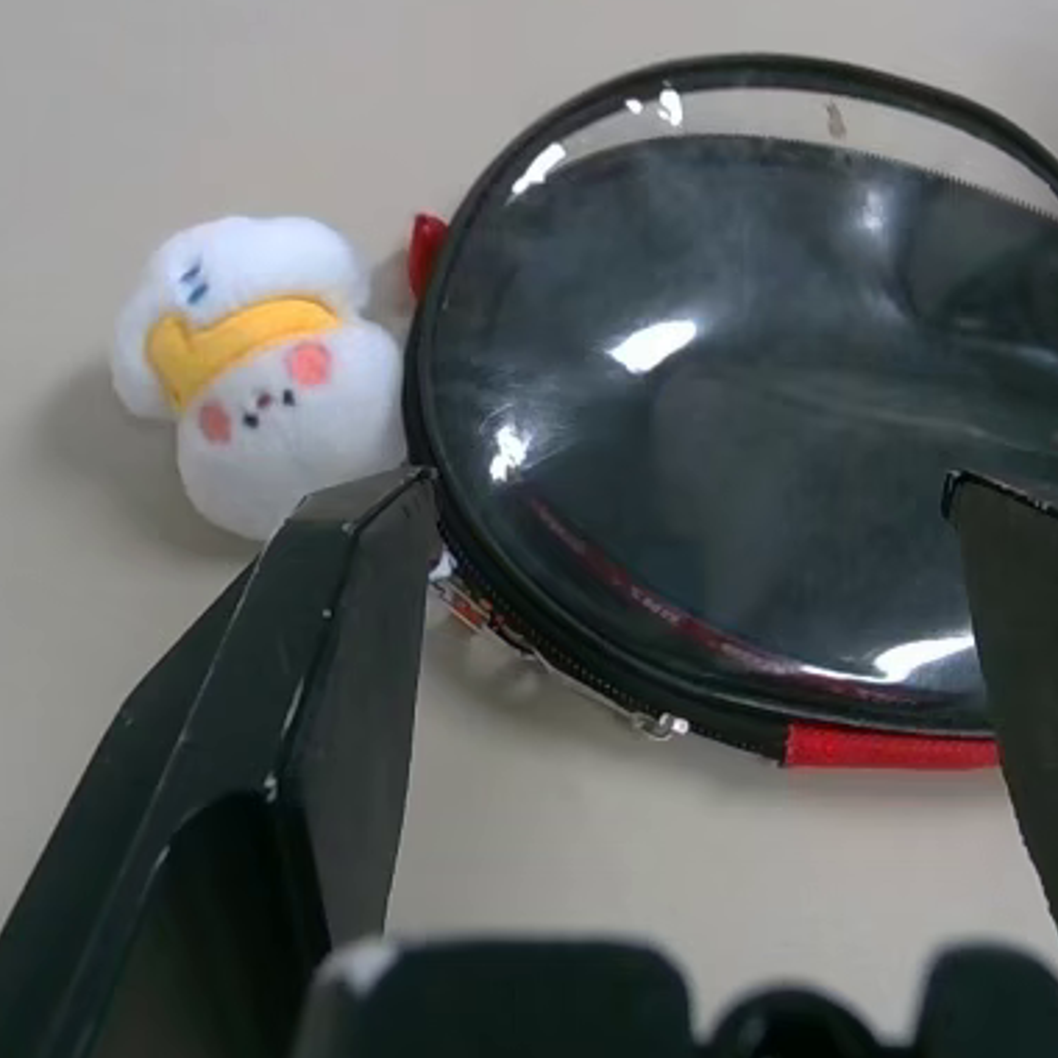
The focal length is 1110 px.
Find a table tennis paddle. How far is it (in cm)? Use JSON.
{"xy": [786, 438], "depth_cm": 22.8}
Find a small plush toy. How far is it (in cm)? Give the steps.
Position in the image: (263, 366)
Opposite edges: (164, 419), (365, 304)
Apparent span = √((365 - 164)² + (419 - 304)²) = 232 px
True span ≈ 4.4 cm
Depth = focal length × true span / apparent span = 1110 × 4.4 / 232 = 21.1 cm
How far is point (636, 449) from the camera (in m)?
0.22
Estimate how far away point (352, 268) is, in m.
0.22
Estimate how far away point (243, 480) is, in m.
0.20
